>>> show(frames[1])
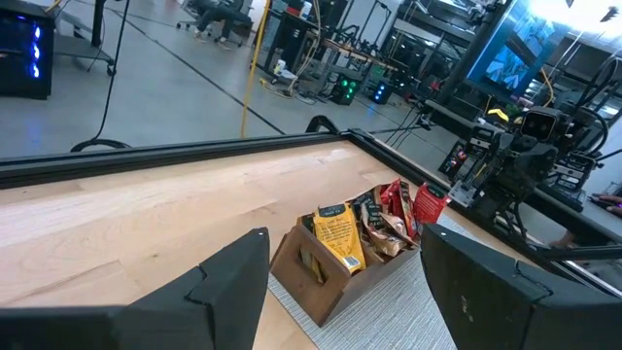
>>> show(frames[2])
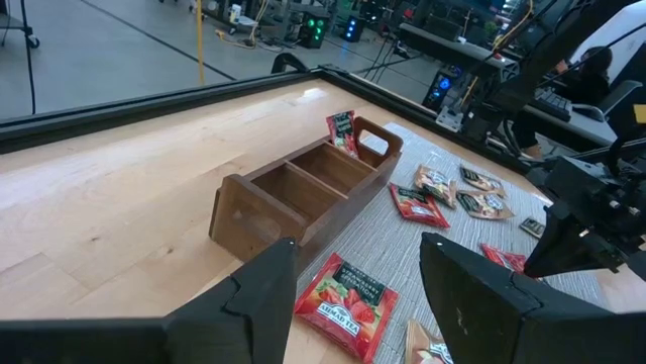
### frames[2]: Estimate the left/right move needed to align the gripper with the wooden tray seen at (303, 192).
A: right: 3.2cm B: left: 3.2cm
B

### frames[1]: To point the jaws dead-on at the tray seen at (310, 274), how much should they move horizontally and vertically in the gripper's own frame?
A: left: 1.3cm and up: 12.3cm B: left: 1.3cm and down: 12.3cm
B

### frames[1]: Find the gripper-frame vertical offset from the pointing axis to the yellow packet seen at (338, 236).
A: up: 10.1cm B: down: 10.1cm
B

